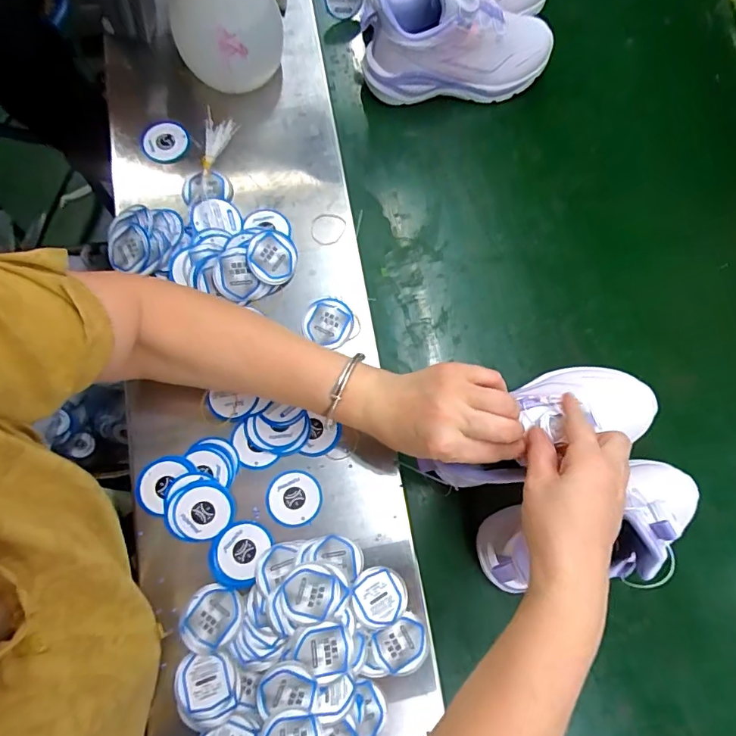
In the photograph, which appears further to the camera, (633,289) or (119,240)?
(633,289)

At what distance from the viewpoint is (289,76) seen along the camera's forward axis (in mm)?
532

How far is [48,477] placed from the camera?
0.30 meters

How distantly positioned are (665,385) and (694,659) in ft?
0.86

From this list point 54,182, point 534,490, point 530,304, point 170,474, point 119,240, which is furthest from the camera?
point 54,182

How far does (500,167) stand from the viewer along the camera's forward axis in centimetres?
54.2

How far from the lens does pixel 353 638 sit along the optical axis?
389mm

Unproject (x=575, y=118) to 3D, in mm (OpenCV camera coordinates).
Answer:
(248, -299, 569)

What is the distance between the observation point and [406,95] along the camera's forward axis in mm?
556

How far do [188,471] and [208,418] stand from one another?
0.10 meters

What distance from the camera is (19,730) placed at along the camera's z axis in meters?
0.23

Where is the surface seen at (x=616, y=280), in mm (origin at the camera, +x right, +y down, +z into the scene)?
(282, -99, 533)

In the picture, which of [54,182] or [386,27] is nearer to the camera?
[386,27]

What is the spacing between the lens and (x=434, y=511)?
457 mm

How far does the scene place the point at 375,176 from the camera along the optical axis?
21.17 inches

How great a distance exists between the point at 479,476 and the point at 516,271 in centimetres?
24.5

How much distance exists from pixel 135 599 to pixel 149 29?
55.1 cm

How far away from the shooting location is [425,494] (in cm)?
45.8

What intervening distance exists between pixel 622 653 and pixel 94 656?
17.24 inches

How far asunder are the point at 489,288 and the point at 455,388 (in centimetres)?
22.1

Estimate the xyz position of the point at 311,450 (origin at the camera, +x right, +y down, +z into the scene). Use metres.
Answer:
(-0.052, 0.076, 0.432)

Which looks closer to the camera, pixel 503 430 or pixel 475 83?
pixel 503 430

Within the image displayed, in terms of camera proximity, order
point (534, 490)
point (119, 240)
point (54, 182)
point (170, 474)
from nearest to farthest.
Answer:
1. point (534, 490)
2. point (170, 474)
3. point (119, 240)
4. point (54, 182)
